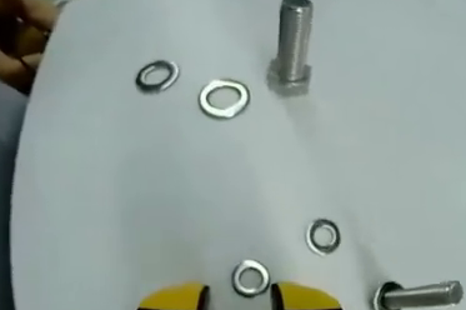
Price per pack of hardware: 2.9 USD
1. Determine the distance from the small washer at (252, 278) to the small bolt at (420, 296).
8.2 centimeters
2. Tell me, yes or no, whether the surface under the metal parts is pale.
Yes, the surface under the metal parts is pale.
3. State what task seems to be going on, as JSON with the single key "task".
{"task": "picking up or sorting loose metal hardware with a gripper"}
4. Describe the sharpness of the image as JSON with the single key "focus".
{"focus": "slightly blurry"}
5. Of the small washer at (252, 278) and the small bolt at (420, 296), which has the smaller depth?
The small bolt
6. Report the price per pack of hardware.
The price per pack of hardware is 2.9 USD.
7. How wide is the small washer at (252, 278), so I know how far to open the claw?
1.9 centimeters
